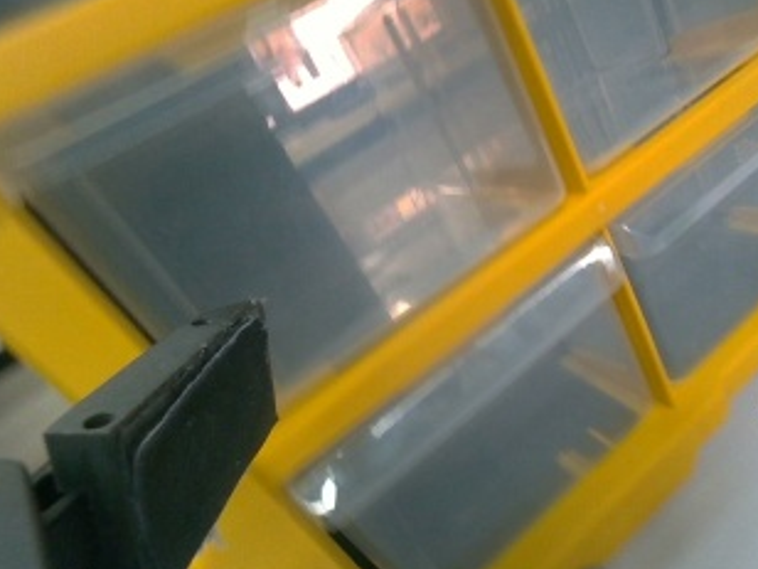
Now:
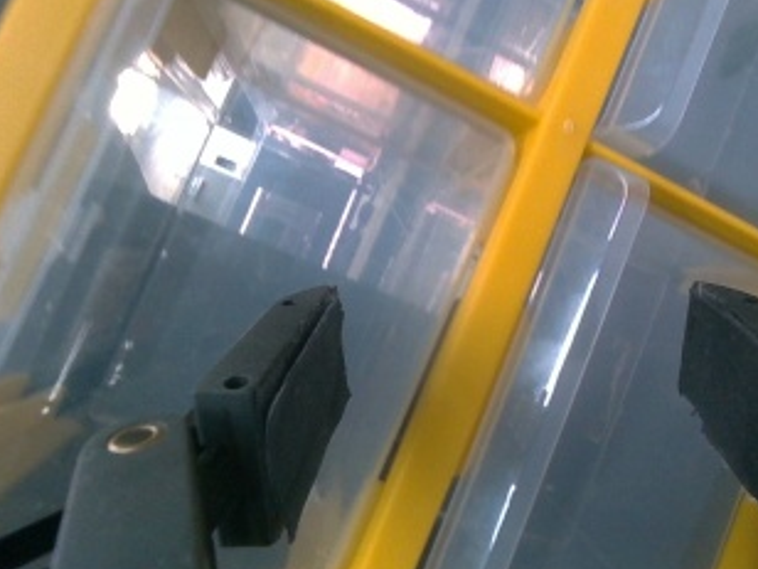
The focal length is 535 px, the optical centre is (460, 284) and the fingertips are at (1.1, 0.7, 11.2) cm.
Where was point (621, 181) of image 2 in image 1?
[605, 269]
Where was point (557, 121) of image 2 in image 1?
[596, 201]
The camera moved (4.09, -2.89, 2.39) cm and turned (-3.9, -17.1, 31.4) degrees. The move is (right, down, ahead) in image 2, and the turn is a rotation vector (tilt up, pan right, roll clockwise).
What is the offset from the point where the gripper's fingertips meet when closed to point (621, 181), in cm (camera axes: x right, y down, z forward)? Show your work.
Same point in image 1: (605, 269)
Lens distortion: small
With the camera's turn undone = (605, 269) rotated by (3.9, 17.1, -31.4) degrees = (745, 99)
Parallax in x = 745 - 621 = 124 px
Pixels from centre = 745 - 460 = 285 px
Depth = (focal length * move right - pixels from centre * move ahead) / parallax = (535 * 4.09 - 285 * 2.39) / 124 = (2188.15 - 681.15) / 124 = 1507 / 124 = 12.2 cm
Right of the camera = (x - centre x) * depth / focal length = (621 - 460) * 12.2 / 535 = 3.7 cm
Down from the camera = (y - centre y) * depth / focal length = (181 - 284) * 12.2 / 535 = -2.3 cm
From the fingertips = (right, down, depth) - fingertips = (3.7, -2.3, 12.2) - (1.1, 0.7, 11.2) = (2.6, -3.0, 1.0) cm
Is that point where the fingertips would close? no
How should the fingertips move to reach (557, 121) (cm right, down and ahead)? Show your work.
Same point in image 1: (596, 201)
Lens distortion: small
With the camera's turn undone = (596, 201) rotated by (3.9, 17.1, -31.4) degrees = (695, 39)
Parallax in x = 695 - 557 = 138 px
Pixels from centre = 695 - 460 = 235 px
Depth = (focal length * move right - pixels from centre * move ahead) / parallax = (535 * 4.09 - 235 * 2.39) / 138 = (2188.15 - 561.65) / 138 = 1626.5 / 138 = 11.8 cm
Right of the camera = (x - centre x) * depth / focal length = (557 - 460) * 11.8 / 535 = 2.1 cm
Down from the camera = (y - centre y) * depth / focal length = (121 - 284) * 11.8 / 535 = -3.6 cm
From the fingertips = (right, down, depth) - fingertips = (2.1, -3.6, 11.8) - (1.1, 0.7, 11.2) = (1.0, -4.3, 0.6) cm
Is that point where the fingertips would close? no
